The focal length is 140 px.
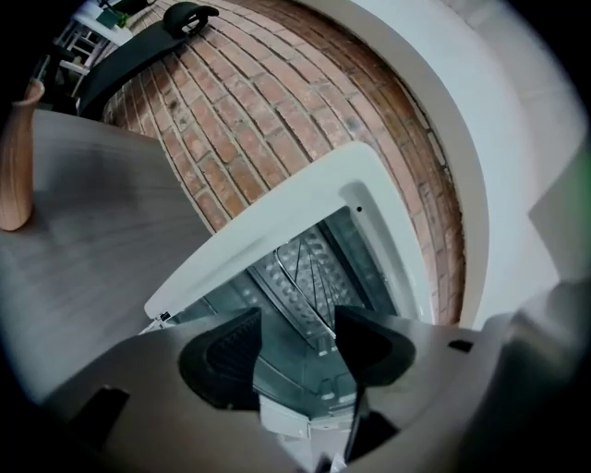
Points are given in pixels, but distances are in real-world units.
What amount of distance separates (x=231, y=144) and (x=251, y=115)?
3.52 inches

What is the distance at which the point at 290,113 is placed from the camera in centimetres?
26.5

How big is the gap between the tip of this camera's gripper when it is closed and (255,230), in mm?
75

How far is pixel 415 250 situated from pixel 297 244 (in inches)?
10.41

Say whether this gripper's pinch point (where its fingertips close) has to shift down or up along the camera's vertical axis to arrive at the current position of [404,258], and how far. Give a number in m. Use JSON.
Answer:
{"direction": "up", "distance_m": 0.042}

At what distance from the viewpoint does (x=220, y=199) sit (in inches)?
12.35

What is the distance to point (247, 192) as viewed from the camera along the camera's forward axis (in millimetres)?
312

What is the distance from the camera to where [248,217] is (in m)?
0.071

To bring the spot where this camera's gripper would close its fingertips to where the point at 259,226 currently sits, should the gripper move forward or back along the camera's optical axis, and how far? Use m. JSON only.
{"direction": "back", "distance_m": 0.037}

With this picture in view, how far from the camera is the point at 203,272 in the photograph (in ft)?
0.268

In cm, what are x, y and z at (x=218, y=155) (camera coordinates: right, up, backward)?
(-19.4, 20.5, -28.7)

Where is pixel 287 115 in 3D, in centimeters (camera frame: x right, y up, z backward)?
(-2.3, 29.2, -26.7)

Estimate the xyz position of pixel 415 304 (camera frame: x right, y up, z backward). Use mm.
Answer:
(86, -48, -78)

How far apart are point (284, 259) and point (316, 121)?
0.342 metres

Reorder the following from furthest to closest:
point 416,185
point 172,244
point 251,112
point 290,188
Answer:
point 416,185, point 251,112, point 172,244, point 290,188

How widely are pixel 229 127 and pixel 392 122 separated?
42.5 cm

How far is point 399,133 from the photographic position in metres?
0.272

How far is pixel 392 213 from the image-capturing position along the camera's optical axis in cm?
6.8

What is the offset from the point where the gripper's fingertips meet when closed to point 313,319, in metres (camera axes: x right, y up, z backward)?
(0.039, -0.182, -0.263)

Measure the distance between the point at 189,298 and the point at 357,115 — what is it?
463 millimetres

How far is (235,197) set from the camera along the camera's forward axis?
31.4 cm

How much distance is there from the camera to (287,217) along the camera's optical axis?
0.238 ft

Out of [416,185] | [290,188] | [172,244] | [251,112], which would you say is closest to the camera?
[290,188]

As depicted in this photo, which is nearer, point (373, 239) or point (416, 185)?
point (373, 239)

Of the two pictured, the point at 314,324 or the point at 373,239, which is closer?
the point at 373,239

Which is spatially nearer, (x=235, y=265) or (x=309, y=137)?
(x=235, y=265)

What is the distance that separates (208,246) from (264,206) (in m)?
0.043
